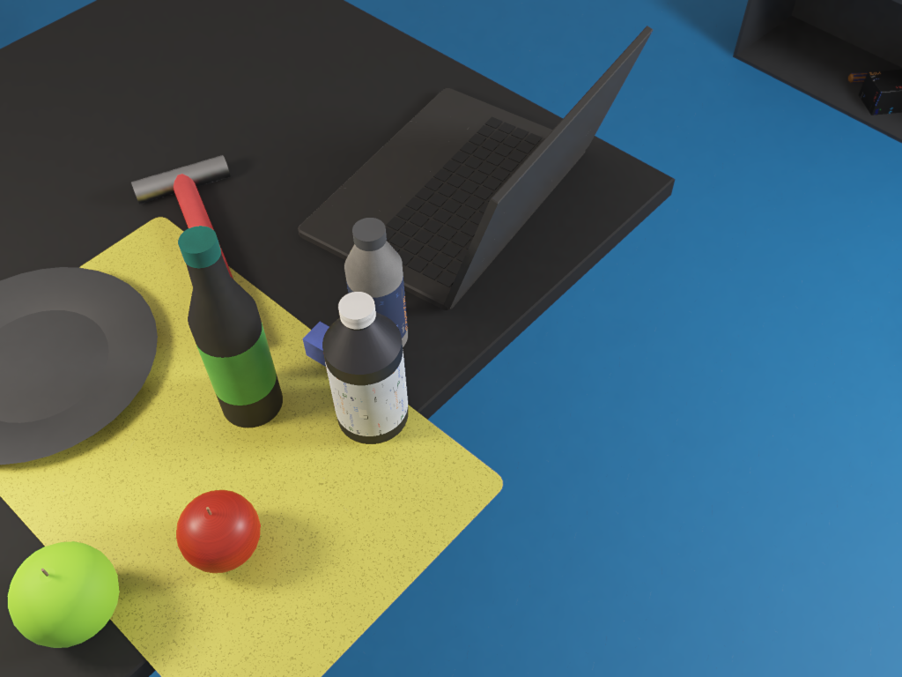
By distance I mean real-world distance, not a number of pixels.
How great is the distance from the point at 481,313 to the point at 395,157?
25.5 centimetres

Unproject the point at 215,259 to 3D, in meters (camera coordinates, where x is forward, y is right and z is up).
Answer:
(0.717, -0.187, 0.062)

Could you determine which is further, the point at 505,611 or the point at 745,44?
the point at 745,44

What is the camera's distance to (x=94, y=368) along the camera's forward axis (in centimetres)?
91.6

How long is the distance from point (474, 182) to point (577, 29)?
61.52 inches

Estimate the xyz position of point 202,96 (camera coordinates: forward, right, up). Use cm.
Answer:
(118.9, -32.7, 31.8)

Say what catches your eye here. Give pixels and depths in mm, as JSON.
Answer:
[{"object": "bottle", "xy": [229, 334], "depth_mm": 765}]

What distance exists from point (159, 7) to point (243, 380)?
2.490 ft

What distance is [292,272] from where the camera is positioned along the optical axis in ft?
3.274

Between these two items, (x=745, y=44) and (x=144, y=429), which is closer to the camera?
(x=144, y=429)

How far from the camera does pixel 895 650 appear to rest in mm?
1424

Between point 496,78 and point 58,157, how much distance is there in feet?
4.645

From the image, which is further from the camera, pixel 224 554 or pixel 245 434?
pixel 245 434

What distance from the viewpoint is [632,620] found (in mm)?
1460

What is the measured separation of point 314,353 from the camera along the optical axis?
91.2 centimetres

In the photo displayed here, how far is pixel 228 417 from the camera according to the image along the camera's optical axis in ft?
2.860

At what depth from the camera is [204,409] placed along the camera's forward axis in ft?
2.918

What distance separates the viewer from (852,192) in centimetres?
205.1
